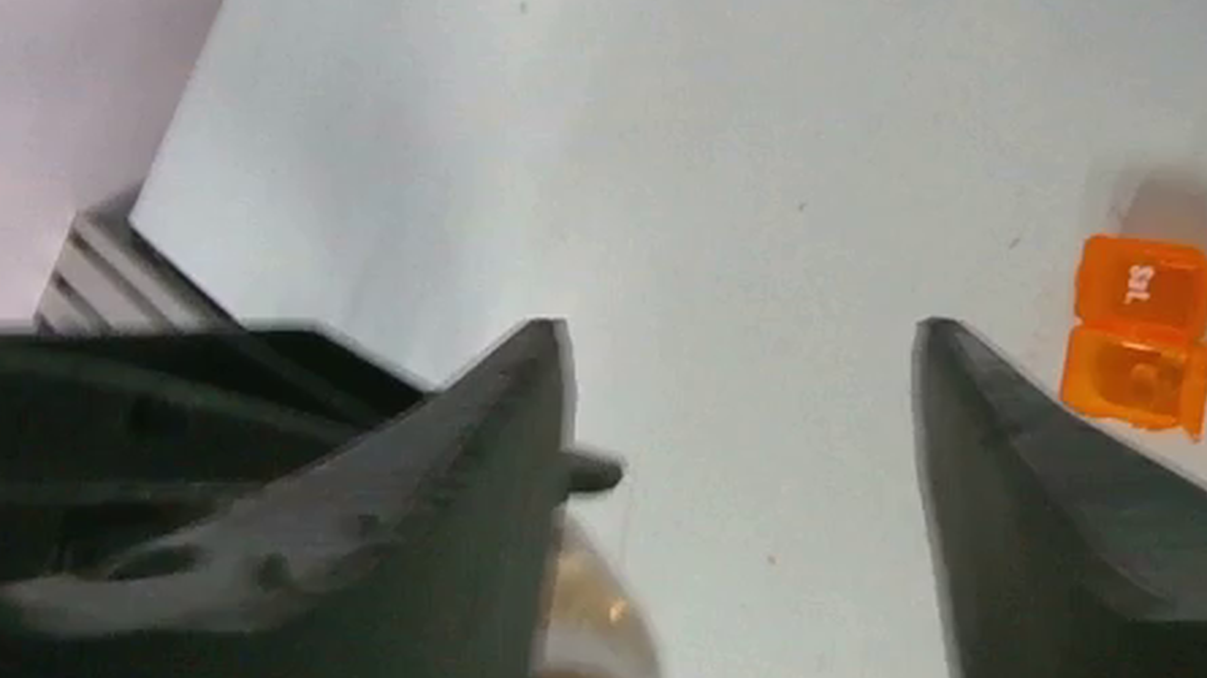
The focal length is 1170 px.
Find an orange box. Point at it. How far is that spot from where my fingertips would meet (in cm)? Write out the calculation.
Where the fingertips would meet: pixel (743, 346), depth ≈ 14.9 cm
Orange box: pixel (1140, 280), depth ≈ 36.7 cm
Ahead = object depth − fingertip depth = 36.7 − 14.9 = 21.8 cm
Right of the fingertips ≈ 12.4 cm
Down from the fingertips ≈ 0.5 cm
Straight-line distance = √(ahead² + right² + down²) = √(21.8² + 12.4² + 0.5²) = 25.1 cm
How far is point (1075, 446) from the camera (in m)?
0.100
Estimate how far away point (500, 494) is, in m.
0.103
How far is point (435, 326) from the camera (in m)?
0.561
